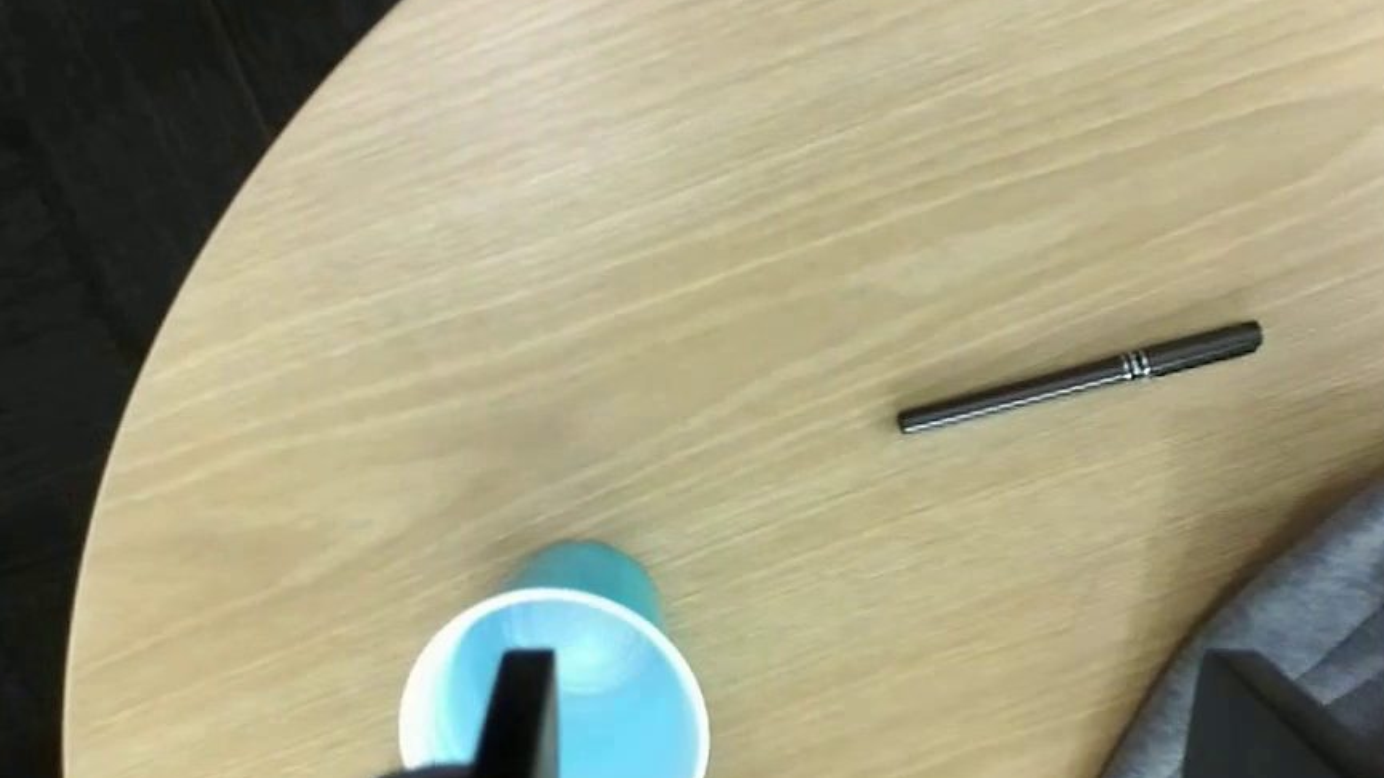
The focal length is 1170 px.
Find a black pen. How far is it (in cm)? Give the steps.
Pixel: (1072, 378)
Endpoints: (897, 427), (1262, 334)
Size in pixels = sqrt((1262 - 897)^2 + (427 - 334)^2) = 377 px
Real size: about 13.7 cm
Distance from the camera = focal length * real size / size in pixels = 1170 * 13.7 / 377 = 42.5 cm
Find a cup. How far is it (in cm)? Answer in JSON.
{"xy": [632, 725], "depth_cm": 42.7}
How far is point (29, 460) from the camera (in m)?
1.253
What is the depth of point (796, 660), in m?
0.484
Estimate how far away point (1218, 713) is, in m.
0.153
